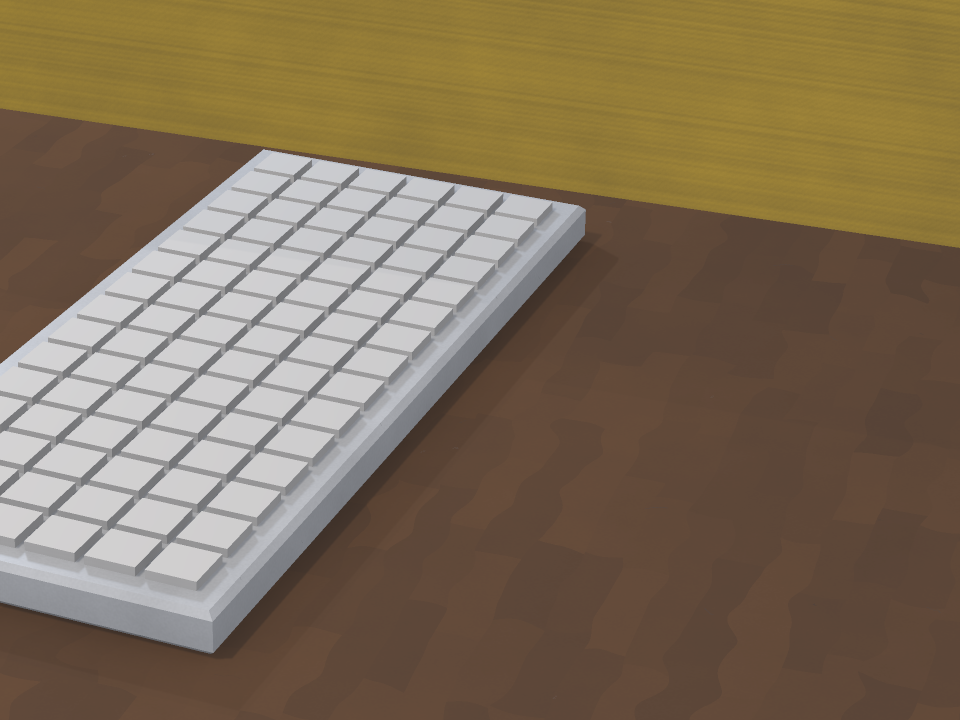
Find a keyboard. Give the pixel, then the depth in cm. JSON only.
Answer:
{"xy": [247, 385], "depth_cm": 85.9}

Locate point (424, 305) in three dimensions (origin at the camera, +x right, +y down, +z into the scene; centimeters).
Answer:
(-1.8, -1.8, 91.2)

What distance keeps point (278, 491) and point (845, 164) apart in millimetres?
533

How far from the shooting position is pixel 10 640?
0.759 m

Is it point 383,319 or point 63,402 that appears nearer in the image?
point 63,402

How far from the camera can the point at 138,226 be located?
1.005m

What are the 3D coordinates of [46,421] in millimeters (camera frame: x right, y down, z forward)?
(-132, 19, 836)

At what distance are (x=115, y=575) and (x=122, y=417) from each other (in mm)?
87

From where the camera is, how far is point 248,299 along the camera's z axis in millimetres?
914

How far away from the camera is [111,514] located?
787 mm

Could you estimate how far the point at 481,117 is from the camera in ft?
4.306

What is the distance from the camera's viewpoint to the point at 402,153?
1334mm

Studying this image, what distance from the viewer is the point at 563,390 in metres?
0.897

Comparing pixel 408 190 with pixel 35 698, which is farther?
pixel 408 190

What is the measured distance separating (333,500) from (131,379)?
88 millimetres

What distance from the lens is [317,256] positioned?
94.5 cm

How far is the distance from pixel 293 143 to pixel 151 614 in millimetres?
621

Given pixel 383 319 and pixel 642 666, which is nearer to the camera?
pixel 642 666
